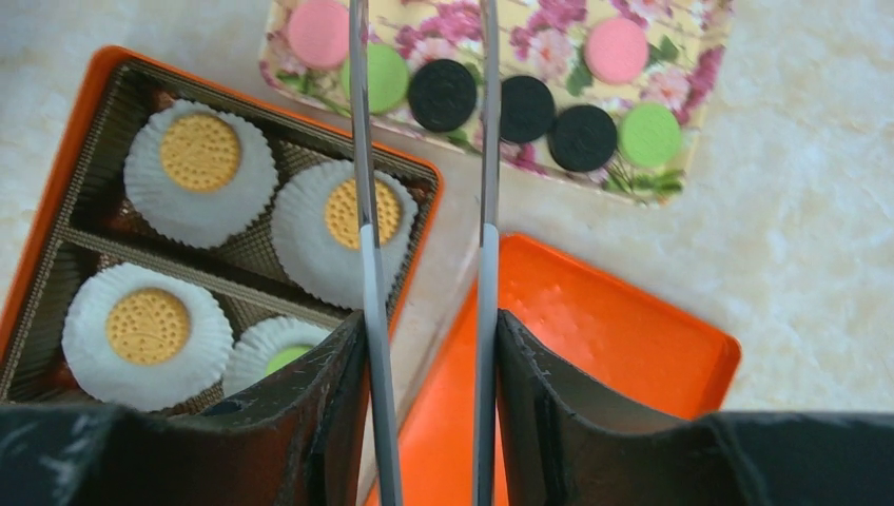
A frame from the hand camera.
Input: If someone looked at this image through the back of the sheet, on which side of the pink cookie at <616, 52> would they see the green cookie at <386, 65>, left or right?
Output: Right
Input: If you're looking at the green cookie at <386, 65> in the image and want to look at the pink cookie at <616, 52> next, which way do you shift your gaze, left or right?
Output: Right
